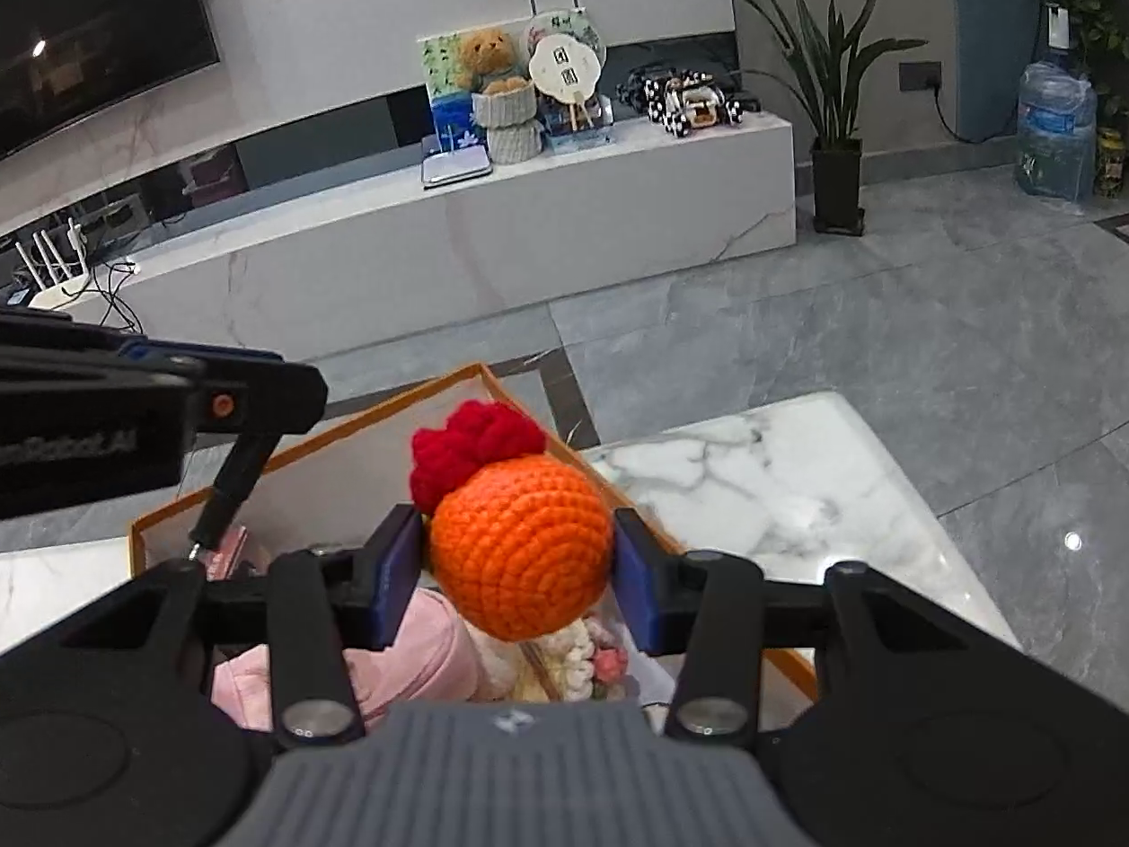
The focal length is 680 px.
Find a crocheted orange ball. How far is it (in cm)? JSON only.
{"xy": [521, 531], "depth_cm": 11.7}
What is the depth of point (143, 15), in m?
1.182
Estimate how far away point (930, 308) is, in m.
1.207
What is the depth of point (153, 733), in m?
0.050
